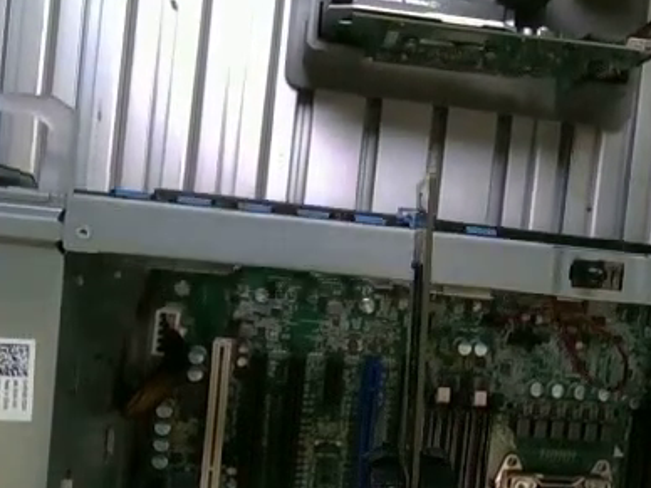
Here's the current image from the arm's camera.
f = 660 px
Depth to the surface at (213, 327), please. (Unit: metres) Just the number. 0.357
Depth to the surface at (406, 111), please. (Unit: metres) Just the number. 0.390
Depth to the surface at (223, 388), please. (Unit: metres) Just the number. 0.343
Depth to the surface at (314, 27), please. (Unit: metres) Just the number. 0.343
